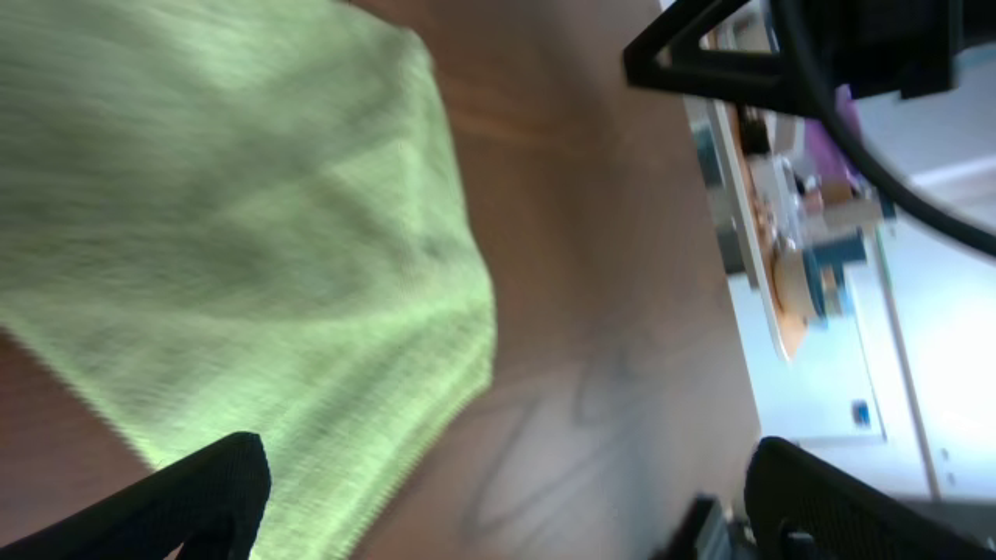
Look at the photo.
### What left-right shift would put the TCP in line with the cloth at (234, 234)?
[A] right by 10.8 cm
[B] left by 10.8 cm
[B]

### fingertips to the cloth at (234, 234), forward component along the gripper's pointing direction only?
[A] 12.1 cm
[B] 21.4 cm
[A]

